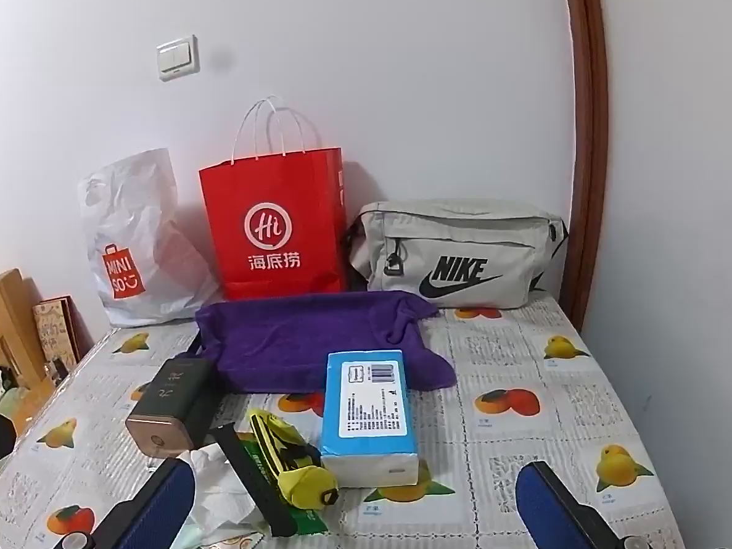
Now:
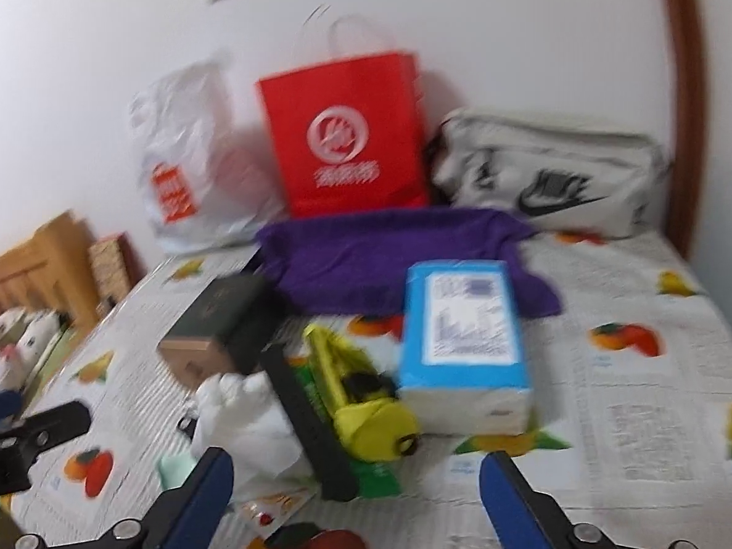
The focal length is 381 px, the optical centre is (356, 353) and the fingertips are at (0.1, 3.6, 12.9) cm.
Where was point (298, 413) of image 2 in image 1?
[248, 477]
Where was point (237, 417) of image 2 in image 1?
[204, 482]
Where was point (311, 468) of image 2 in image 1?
[261, 517]
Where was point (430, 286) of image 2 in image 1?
[344, 372]
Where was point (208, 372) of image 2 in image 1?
[169, 444]
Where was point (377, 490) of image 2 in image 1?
[310, 530]
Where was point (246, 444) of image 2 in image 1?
[212, 502]
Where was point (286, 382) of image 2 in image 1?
[237, 453]
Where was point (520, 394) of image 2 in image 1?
[410, 457]
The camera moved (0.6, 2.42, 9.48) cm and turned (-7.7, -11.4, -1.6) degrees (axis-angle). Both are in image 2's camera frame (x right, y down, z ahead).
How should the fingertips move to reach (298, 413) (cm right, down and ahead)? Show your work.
In image 1: (248, 477)
Lens distortion: too large to triangulate
Estimated depth ≈ 23.1 cm
Right of the camera = (x - centre x) × depth / focal length = (298 - 356) × 23.1 / 381 = -3.5 cm
Down from the camera = (y - centre y) × depth / focal length = (413 - 353) × 23.1 / 381 = 3.6 cm
Offset = (right, down, depth) - fingertips = (-3.5, 3.6, 23.1) - (0.1, 3.6, 12.9) = (-3.6, 0.0, 10.2) cm
Between the fingers? no
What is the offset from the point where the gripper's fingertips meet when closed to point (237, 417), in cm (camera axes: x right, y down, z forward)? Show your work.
In image 1: (204, 482)
Lens distortion: too large to triangulate
Estimated depth ≈ 22.9 cm
Right of the camera ≈ -7.5 cm
Down from the camera ≈ 4.1 cm
Offset = (right, down, depth) - fingertips = (-7.5, 4.1, 22.9) - (0.1, 3.6, 12.9) = (-7.6, 0.5, 10.0) cm
Between the fingers? no
